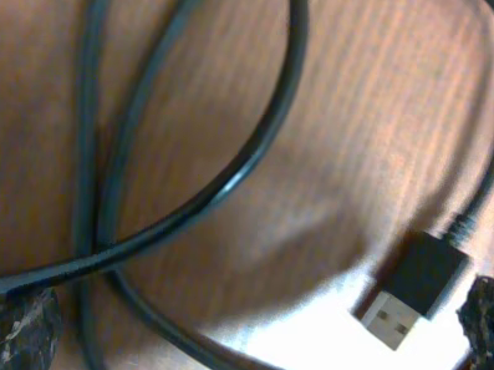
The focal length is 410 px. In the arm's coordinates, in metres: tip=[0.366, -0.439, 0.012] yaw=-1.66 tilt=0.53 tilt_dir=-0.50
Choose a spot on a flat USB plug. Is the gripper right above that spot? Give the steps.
Flat USB plug: at (418, 285)
Where the gripper would land: (241, 309)
Offset right in the image ≈ 0.052 m
Offset up in the image ≈ 0.005 m
Image right, in the arm's axes = (cos(yaw), sin(yaw)) = (cos(-1.66), sin(-1.66)) = (-0.089, -0.996)
Image up, in the arm's axes = (-sin(yaw), cos(yaw)) = (0.996, -0.089)
Move = offset right × image right + offset up × image up = 0.052 × (-0.089, -0.996) + 0.005 × (0.996, -0.089) = (0.000, -0.052) m
New position = tip + move = (0.366, -0.439) + (0.000, -0.052) = (0.366, -0.491) m
Distance to move = √(0.000² + (-0.052)²) = 0.052 m
Lined up (within 0.02 m)? 0.052 ≥ 0.02, so no
